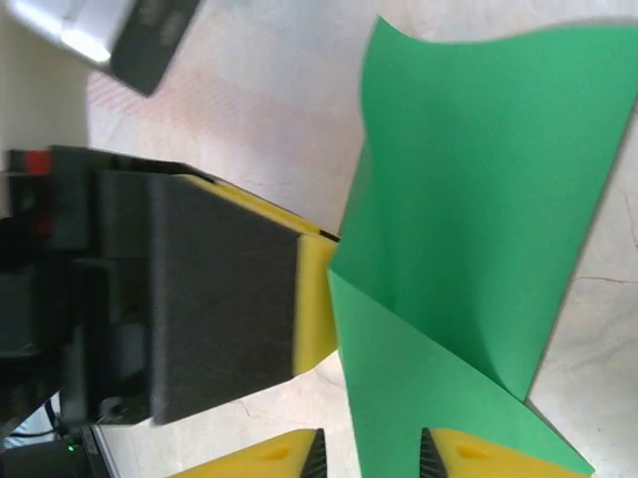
Tell me if the green sheet at (493,138) is further right than the fingers.
A. Yes
B. No

A

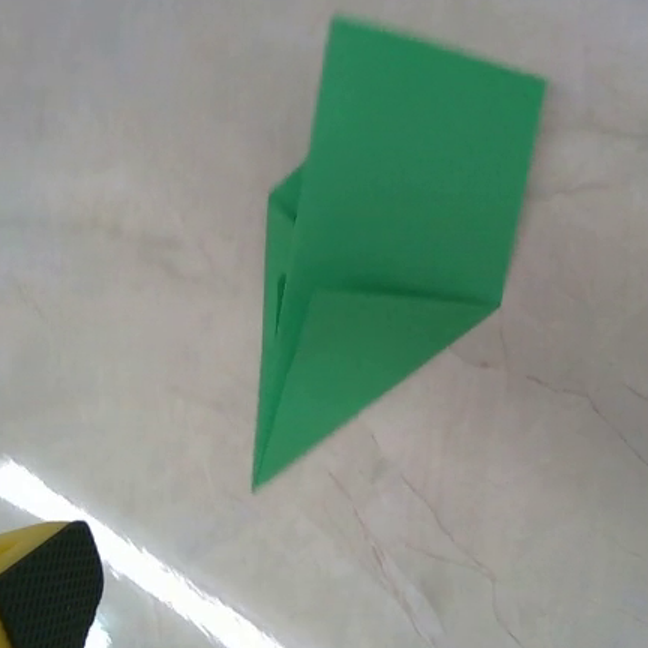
Tell me if the green paper at (423,279) is further right than the fingers.
A. Yes
B. No

A

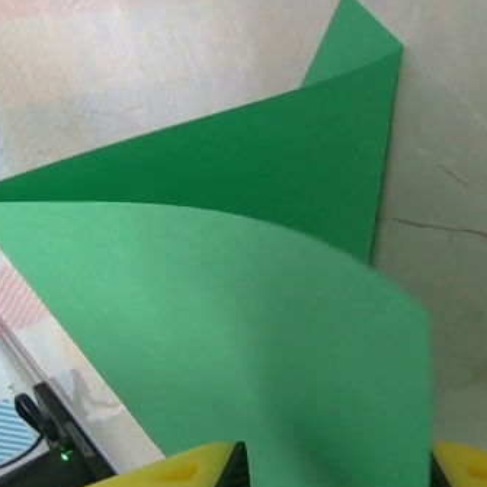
Tell me if the green sheet at (198,252) is further right than the fingers.
A. Yes
B. No

B

